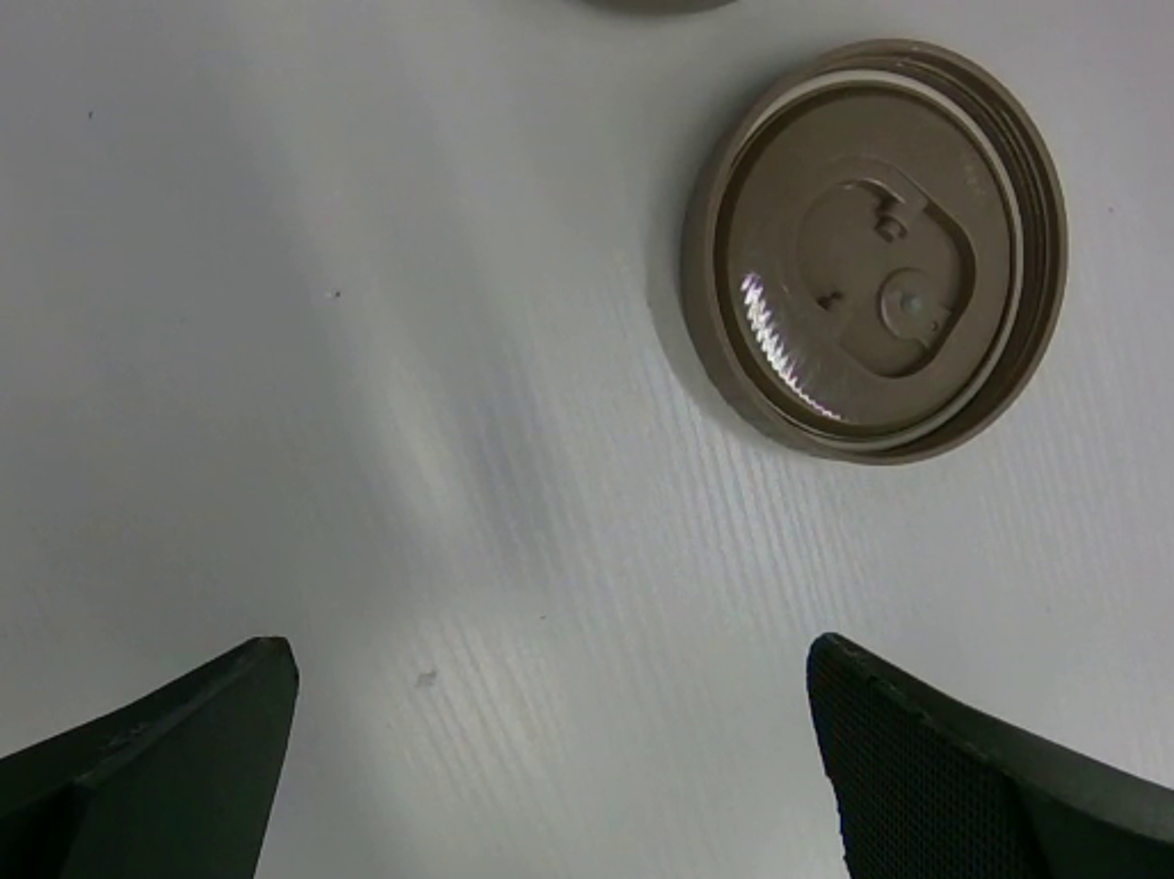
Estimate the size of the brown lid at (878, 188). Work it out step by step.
True span: about 11.6 cm
Endpoints: (862, 459), (888, 42)
Apparent span = sqrt((888 - 862)^2 + (459 - 42)^2) = 418 px
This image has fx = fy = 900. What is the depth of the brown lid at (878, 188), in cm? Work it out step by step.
Distance from the camera = focal length * true span / apparent span = 900 * 11.6 / 418 = 25.0 cm
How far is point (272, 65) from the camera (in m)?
0.219
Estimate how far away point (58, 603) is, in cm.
22.4
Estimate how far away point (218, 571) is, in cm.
23.2
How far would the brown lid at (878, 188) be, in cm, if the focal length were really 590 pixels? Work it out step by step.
Distance from the camera = focal length * true span / apparent span = 590 * 11.6 / 418 = 16.4 cm
